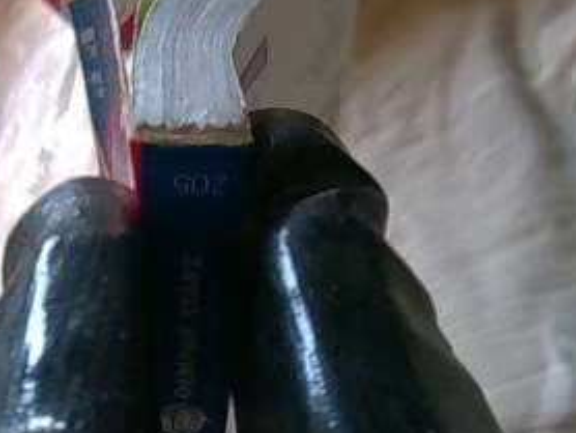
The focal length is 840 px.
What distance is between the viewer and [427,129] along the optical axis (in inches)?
18.85

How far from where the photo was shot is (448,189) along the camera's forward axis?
0.444m

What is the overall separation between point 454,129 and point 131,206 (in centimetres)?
40.5

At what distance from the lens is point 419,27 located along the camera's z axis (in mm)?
528

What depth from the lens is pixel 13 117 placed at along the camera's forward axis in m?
0.997

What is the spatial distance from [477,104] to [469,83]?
0.061 ft

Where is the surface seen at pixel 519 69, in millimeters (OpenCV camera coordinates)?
(117, -76, 455)

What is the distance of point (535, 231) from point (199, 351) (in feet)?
1.085

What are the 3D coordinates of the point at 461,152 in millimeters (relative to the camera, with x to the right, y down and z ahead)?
(88, -33, 451)

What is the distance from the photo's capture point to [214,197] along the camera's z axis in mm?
75

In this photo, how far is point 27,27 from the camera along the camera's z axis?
1141mm

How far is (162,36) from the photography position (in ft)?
0.274

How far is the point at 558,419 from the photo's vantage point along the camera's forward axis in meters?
0.334

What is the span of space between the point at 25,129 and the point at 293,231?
0.933 metres

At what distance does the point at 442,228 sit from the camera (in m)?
0.433

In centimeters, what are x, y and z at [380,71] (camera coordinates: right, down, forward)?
(5.5, -8.9, 53.4)
